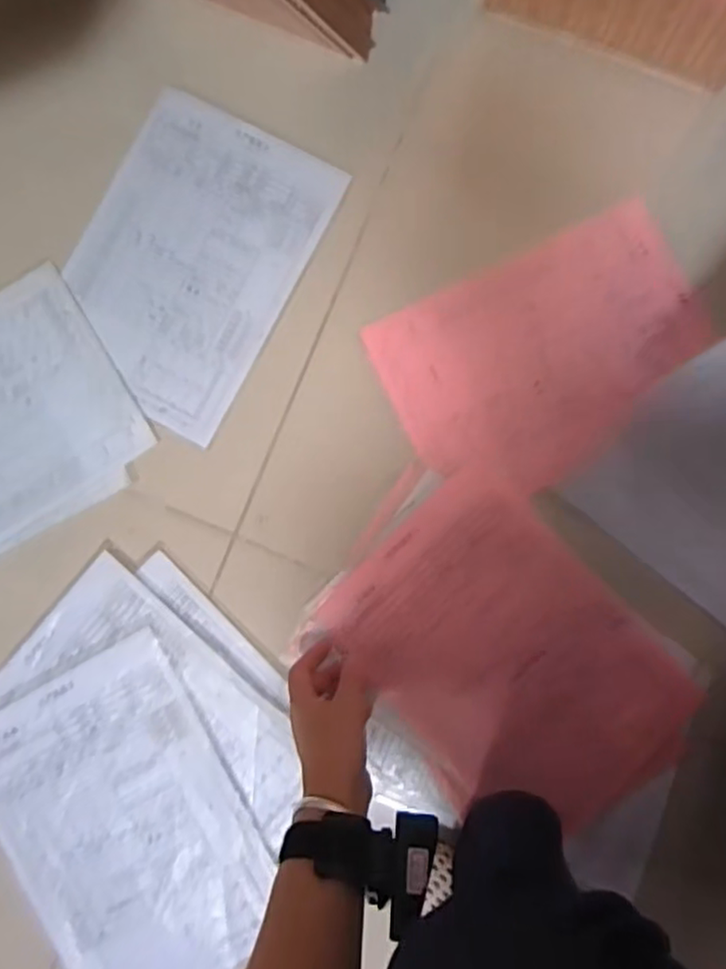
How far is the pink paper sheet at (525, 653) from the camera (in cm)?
54.6
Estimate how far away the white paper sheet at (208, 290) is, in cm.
59.2
